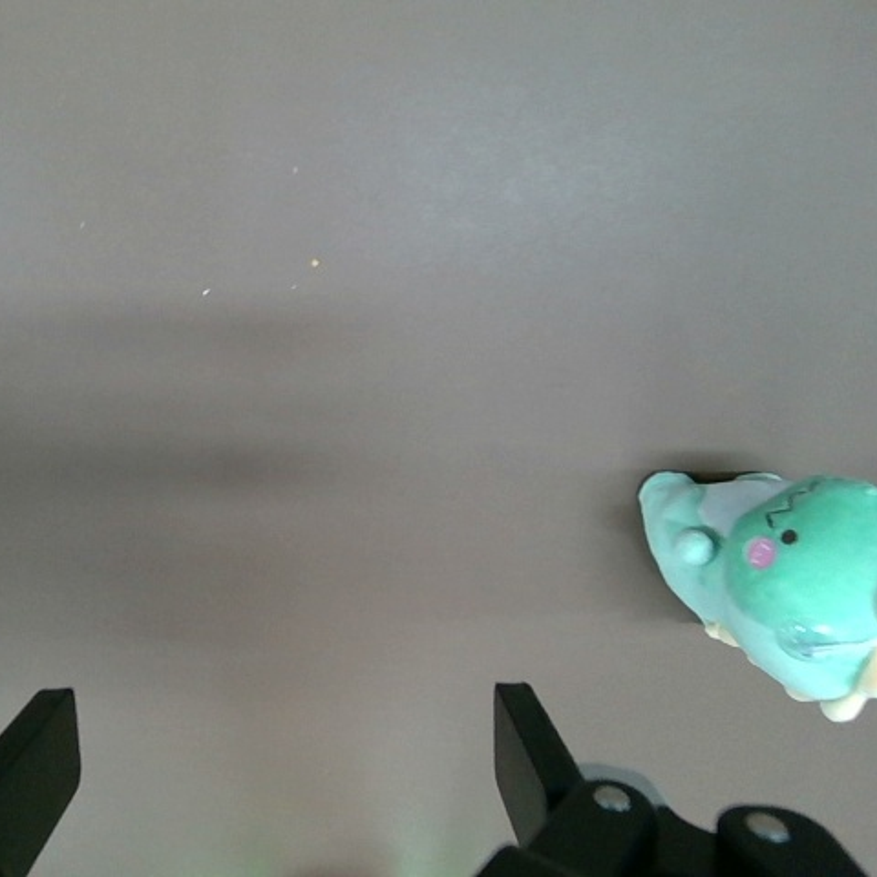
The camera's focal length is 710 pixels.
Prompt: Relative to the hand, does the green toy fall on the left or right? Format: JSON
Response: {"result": "right"}

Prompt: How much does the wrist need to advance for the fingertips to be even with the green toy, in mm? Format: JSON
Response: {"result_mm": 203}

